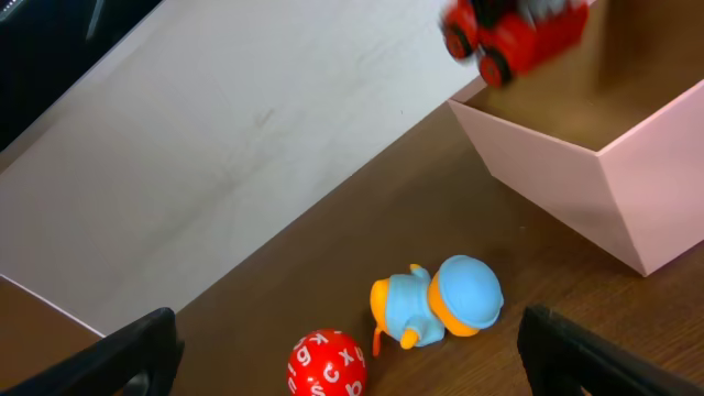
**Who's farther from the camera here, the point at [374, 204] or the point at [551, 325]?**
point at [374, 204]

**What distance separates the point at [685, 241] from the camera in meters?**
0.216

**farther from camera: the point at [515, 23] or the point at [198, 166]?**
point at [198, 166]

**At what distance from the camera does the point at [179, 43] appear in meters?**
0.518

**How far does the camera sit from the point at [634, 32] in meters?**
0.337

